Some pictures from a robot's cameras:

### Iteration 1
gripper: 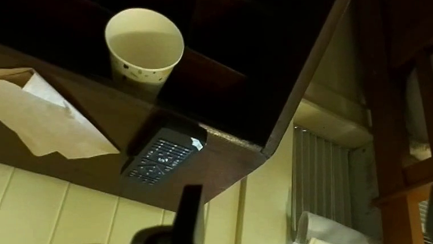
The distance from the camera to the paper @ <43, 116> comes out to 50.2 centimeters.
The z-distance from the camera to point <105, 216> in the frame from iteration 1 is 69.0 centimeters.
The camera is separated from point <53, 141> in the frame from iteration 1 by 55.5 centimeters.

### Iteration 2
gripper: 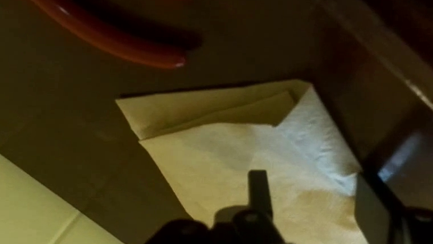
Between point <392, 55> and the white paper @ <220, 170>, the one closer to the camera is point <392, 55>.
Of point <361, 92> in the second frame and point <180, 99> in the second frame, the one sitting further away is point <180, 99> in the second frame.
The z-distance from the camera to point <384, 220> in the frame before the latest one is 99.0 centimeters.
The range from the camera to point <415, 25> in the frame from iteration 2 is 23.5 centimeters.
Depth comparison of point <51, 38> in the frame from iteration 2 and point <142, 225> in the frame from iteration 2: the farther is point <142, 225> in the frame from iteration 2.
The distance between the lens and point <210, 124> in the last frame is 18.0 centimeters.
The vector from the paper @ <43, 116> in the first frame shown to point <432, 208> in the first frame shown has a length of 45.3 centimeters.
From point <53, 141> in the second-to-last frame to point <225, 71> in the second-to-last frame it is 24.5 centimeters.
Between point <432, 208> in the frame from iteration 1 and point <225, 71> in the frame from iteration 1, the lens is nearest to point <432, 208> in the frame from iteration 1.
